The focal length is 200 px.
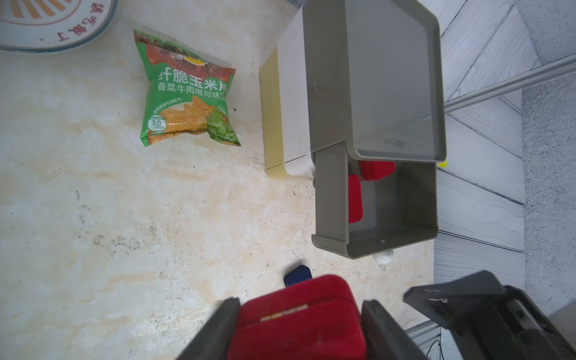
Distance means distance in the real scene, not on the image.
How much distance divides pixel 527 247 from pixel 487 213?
0.395 ft

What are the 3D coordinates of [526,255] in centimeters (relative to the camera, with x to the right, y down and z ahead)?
(68.8, 20.4, 54.4)

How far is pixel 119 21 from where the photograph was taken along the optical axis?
288 millimetres

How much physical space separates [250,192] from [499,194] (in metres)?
0.76

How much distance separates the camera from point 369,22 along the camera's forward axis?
22.7 centimetres

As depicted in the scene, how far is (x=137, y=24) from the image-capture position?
0.981 ft

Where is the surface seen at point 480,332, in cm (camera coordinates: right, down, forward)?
(17.0, 12.6, 16.5)

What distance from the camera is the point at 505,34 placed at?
491 mm

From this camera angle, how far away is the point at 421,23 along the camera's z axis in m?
0.29

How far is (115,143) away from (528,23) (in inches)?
33.50

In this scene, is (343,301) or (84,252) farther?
(84,252)

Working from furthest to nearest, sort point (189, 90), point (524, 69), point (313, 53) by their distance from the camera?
1. point (524, 69)
2. point (189, 90)
3. point (313, 53)

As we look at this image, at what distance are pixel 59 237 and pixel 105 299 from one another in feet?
0.29

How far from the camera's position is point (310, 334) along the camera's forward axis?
65 mm

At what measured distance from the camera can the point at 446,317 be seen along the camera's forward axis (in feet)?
0.56

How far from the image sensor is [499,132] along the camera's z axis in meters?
0.62

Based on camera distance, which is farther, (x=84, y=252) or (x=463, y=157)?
(x=463, y=157)

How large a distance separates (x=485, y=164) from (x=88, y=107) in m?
0.96

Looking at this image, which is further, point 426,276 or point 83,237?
point 426,276

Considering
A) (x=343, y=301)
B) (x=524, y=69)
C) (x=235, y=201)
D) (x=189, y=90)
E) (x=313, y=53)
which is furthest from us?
(x=524, y=69)

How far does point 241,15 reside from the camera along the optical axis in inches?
14.90

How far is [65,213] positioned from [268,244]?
271 mm

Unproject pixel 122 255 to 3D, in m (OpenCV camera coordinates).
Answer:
(-0.217, 0.094, 0.268)
